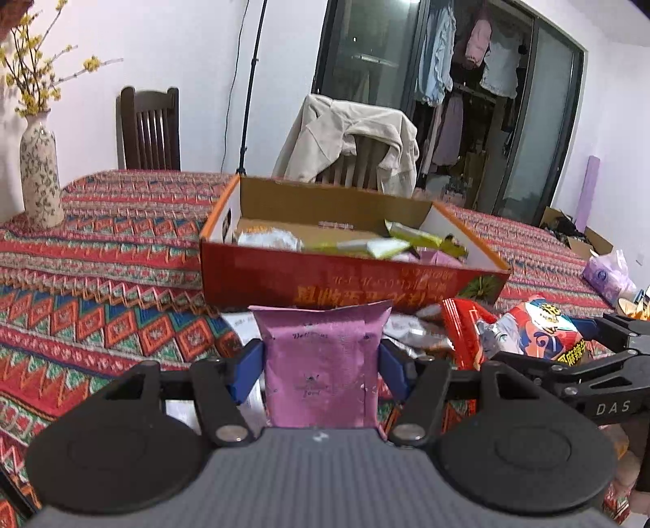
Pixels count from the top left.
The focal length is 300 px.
What depth does the camera see pixel [97, 175] at?
[a] 565 millimetres
[b] 911 millimetres
-> a
How far is the box @ [349, 280] to pixel [534, 175]?
[a] 1870 millimetres
[b] 2825 millimetres
-> b
Based on this photo, what's the distance between pixel [443, 267] and pixel [458, 87]?
[a] 6376 millimetres
[b] 11862 millimetres
[c] 3427 millimetres
-> c
Distance of pixel [403, 142] relative to pixel [422, 152]?
[a] 3313 millimetres
[b] 2228 millimetres
-> b
Range to the box @ [349, 280]?
[a] 275 millimetres
[b] 158 millimetres
[c] 91 millimetres
-> a
I need to know which is nearer the camera, pixel [422, 152] or pixel [403, 142].
[a] pixel [403, 142]
[b] pixel [422, 152]
-> a
How far is pixel [443, 267] from me, looking through this camera?
[a] 279 millimetres
[b] 182 millimetres
-> a
Camera-to-pixel [509, 295] range?
[a] 793 millimetres
[b] 395 millimetres
-> b
